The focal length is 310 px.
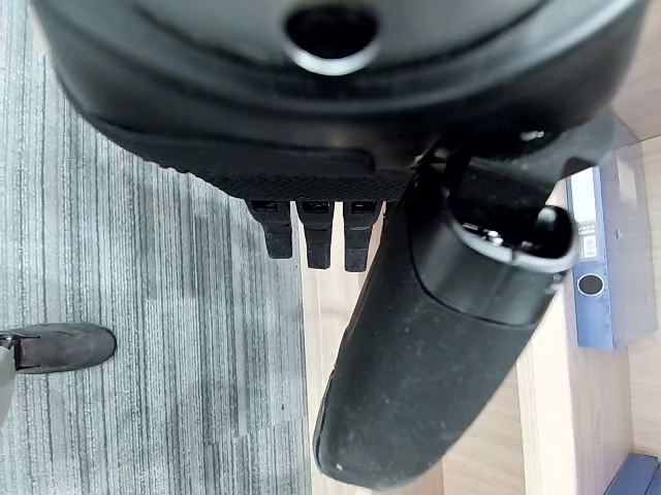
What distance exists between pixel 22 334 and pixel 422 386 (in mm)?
581

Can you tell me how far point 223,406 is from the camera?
592 millimetres

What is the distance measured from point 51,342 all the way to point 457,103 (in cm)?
59.2

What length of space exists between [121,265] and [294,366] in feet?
1.25

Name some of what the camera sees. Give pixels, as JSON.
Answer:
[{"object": "single folder", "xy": [599, 259]}]

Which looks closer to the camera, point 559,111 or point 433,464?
point 559,111

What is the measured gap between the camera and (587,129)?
0.06 m

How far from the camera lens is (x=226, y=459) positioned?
23.18 inches

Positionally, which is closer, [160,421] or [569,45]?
[569,45]

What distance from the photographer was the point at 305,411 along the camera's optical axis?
69.0cm

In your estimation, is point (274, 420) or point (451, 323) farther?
point (274, 420)

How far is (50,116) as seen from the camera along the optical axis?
479 mm

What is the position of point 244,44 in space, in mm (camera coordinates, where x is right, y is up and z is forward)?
(-16, 34, 49)

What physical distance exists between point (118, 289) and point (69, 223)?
0.12 metres

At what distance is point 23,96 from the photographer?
1.516ft

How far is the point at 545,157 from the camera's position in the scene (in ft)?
0.20

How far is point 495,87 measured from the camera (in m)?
0.05

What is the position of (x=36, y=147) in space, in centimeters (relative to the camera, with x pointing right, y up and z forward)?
(-46.5, 16.9, 46.7)
